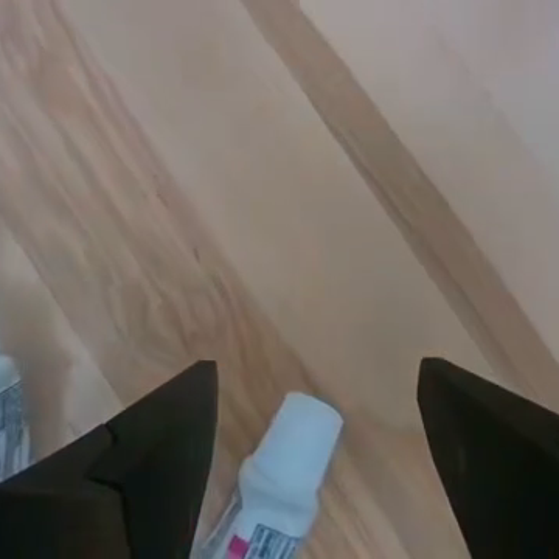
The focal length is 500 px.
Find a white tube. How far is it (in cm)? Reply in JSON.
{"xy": [266, 522], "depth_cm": 11.5}
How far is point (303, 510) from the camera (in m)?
0.12
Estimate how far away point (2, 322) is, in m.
0.14
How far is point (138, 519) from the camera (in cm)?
6.1
